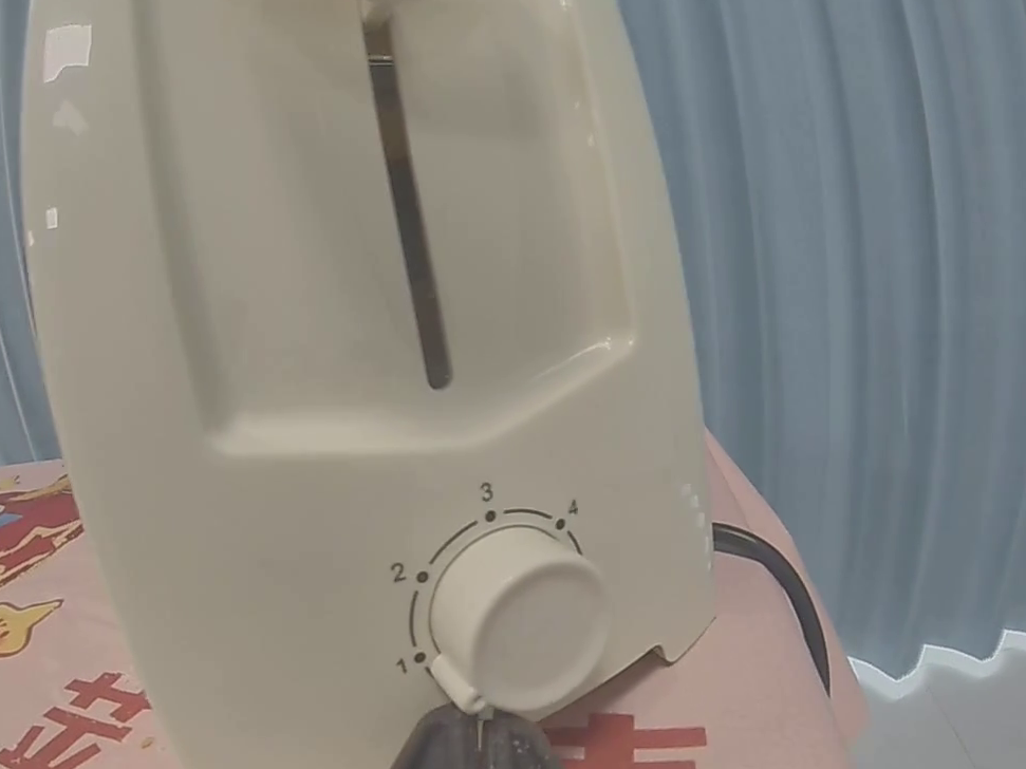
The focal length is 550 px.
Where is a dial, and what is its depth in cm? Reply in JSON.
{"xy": [519, 626], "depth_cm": 8.2}
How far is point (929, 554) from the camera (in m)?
0.83
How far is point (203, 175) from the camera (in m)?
0.07
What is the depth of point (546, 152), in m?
0.10
